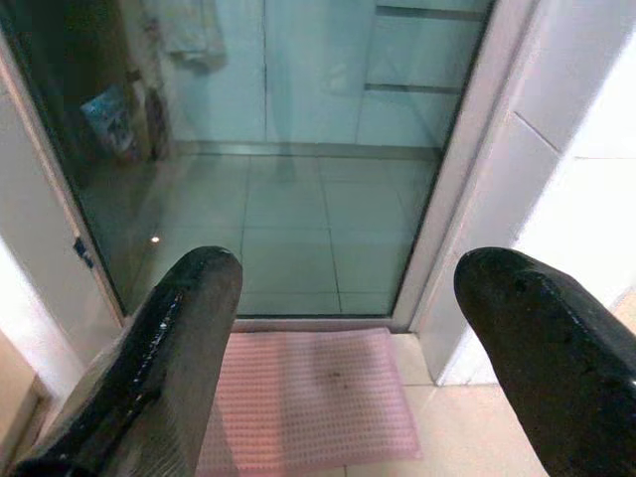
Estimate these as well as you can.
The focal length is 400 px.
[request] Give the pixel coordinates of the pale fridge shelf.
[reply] not visible
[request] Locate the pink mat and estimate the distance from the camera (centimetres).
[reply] (309, 397), 77.9cm
